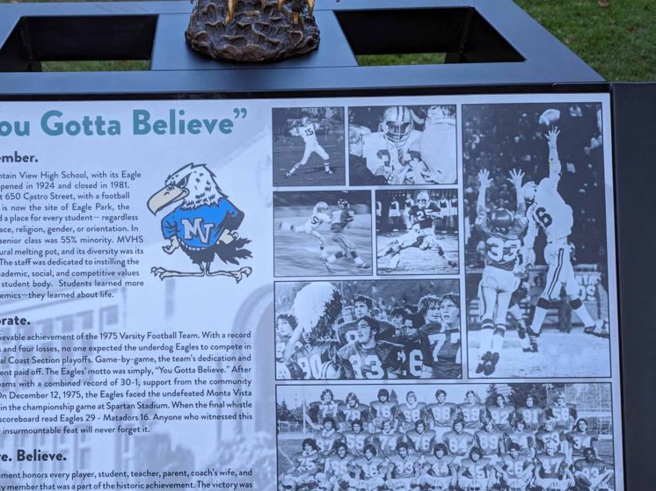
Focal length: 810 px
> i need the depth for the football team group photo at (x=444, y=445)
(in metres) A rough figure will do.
1.05 m.
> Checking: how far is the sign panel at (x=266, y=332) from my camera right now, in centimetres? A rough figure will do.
105 cm.
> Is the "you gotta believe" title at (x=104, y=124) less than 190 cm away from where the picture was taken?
Yes.
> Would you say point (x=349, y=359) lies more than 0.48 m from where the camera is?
Yes.
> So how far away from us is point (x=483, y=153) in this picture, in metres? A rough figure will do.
1.07 m.
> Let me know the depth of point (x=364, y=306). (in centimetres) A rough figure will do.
106 cm.
